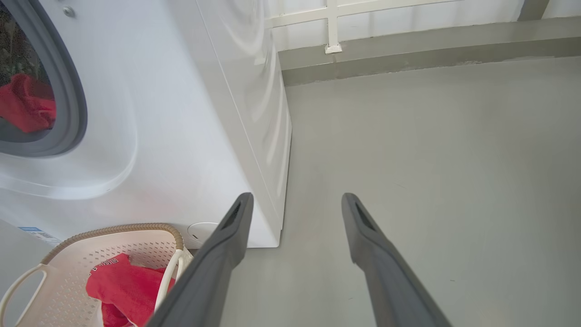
A string stretched from point x=327, y=23 to the grey kerb at pixel x=408, y=45 would measure 37.1 centimetres.
The additional distance from the camera to point x=363, y=134, beyond point x=71, y=234, is 22.7 centimetres.
Between point x=327, y=23 and point x=519, y=174, the lens is nearest to point x=519, y=174.
Looking through the camera, the grey kerb at pixel x=408, y=45 is about 94.4 centimetres away.
Measured in 3D, the distance from point x=363, y=134 to point x=196, y=301 is 71.3 centimetres.
The distance from point x=519, y=174 to point x=57, y=315 is 102.2 centimetres.
Seen from the camera, point x=234, y=216 lies at a depth of 9.3 centimetres.
Seen from the camera, point x=196, y=301 lies at a depth of 5.8 centimetres.
